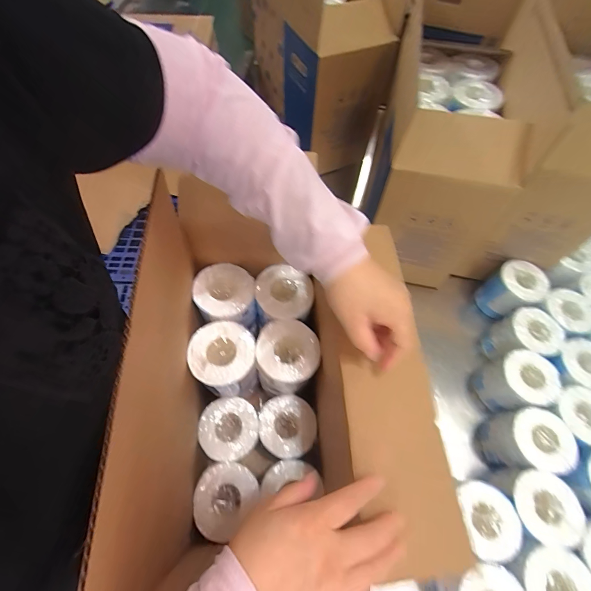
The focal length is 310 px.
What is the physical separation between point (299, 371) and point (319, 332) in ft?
0.27

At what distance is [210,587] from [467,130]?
2.053 feet

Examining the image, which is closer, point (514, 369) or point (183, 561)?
point (183, 561)

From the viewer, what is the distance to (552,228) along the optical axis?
0.60 meters

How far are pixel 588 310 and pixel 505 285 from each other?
176 millimetres

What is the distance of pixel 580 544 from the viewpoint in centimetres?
44.2

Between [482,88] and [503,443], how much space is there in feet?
2.24

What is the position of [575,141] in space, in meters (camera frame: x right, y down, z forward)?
(0.387, -0.213, 0.421)

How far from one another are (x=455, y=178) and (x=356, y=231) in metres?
0.33

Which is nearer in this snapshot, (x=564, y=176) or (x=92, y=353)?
(x=92, y=353)

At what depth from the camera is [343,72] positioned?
69.2cm

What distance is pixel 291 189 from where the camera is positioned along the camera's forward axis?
282mm

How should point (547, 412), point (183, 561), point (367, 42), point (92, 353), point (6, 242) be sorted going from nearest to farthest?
point (6, 242), point (92, 353), point (183, 561), point (547, 412), point (367, 42)

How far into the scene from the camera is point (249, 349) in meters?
0.46

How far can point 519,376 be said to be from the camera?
1.836 feet

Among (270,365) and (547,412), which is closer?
(270,365)

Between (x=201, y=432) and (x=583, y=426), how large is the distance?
649mm

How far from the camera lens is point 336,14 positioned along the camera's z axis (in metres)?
0.67

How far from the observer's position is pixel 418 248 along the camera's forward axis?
0.67 m

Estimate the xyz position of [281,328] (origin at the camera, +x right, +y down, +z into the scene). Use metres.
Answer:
(-0.022, 0.053, 0.485)

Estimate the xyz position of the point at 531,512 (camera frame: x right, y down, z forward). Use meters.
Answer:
(0.360, 0.332, 0.466)

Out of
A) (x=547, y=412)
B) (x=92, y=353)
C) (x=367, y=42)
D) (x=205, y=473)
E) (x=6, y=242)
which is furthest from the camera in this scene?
(x=367, y=42)

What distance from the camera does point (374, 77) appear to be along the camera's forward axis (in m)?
0.74
